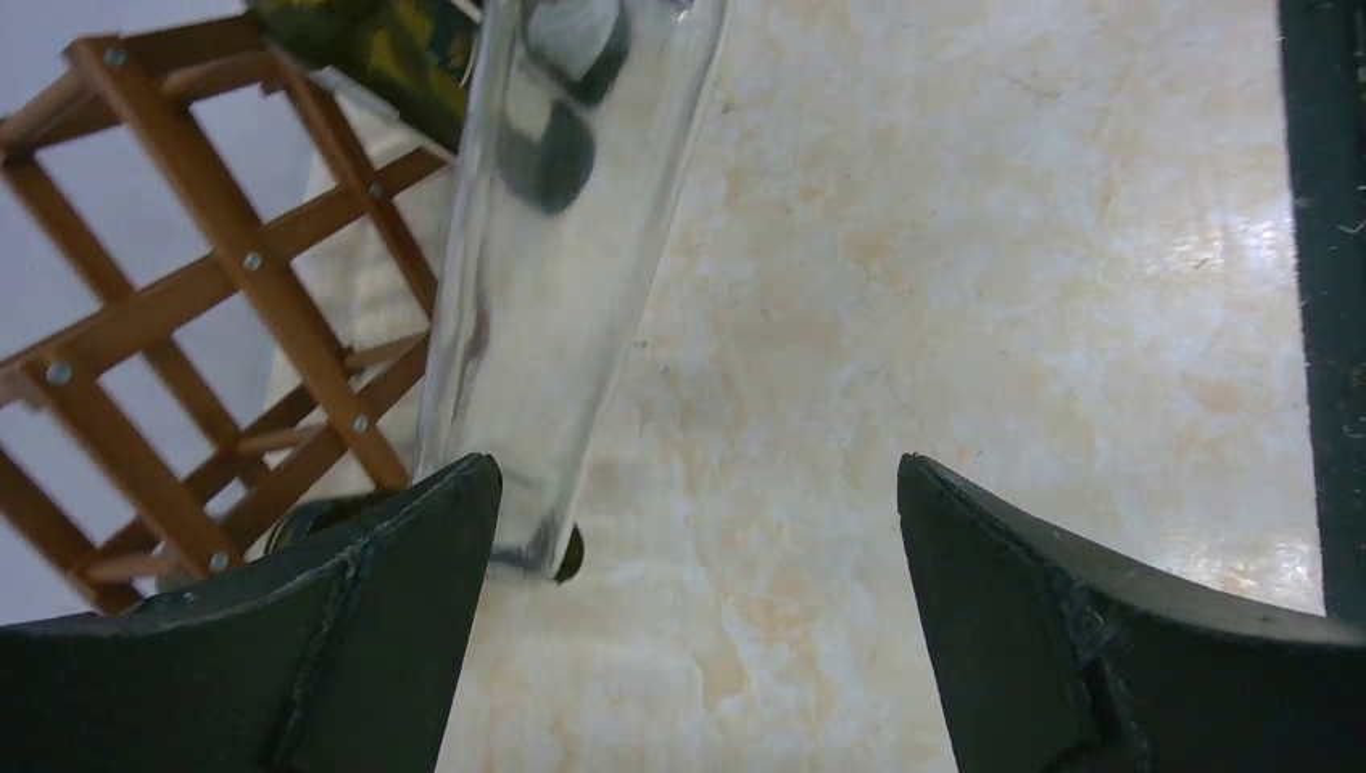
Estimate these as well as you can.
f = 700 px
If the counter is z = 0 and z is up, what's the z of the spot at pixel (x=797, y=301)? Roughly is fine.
0 cm

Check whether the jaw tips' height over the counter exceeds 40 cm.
nope

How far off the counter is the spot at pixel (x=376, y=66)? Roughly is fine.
15 cm

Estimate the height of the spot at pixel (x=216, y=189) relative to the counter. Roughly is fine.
18 cm

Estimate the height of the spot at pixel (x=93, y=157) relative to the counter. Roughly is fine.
15 cm

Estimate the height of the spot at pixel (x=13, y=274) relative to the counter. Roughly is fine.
18 cm

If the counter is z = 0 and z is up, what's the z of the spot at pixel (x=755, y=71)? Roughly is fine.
0 cm

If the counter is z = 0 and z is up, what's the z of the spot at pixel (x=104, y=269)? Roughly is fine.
17 cm

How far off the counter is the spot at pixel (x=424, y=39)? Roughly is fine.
14 cm

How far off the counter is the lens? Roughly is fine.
34 cm

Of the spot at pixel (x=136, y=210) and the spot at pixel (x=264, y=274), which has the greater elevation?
the spot at pixel (x=264, y=274)

